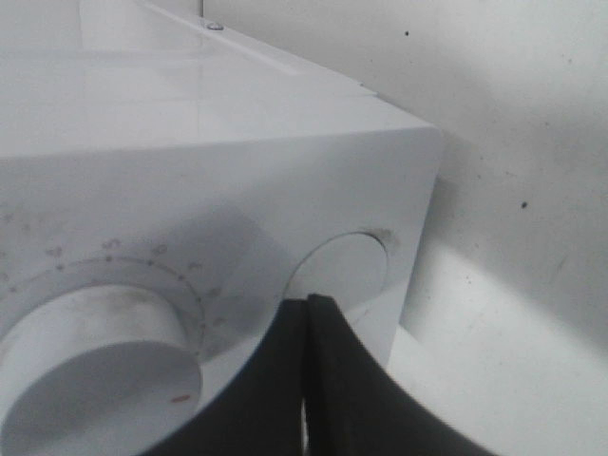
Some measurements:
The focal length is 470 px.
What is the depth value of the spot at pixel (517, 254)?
13.4 cm
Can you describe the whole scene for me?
A pale, box-shaped object with scuffs and small marks sits against a light, speckled surface. Its front has a raised round knob at the lower left and a flatter disc further right. A dark, pointed shape comes up from the bottom edge of the view.
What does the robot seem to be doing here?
Reaching toward or pressing a button
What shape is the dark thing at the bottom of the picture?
It is roughly triangular, narrowing to a blunt tip at the top.
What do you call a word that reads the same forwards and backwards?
A palindrome
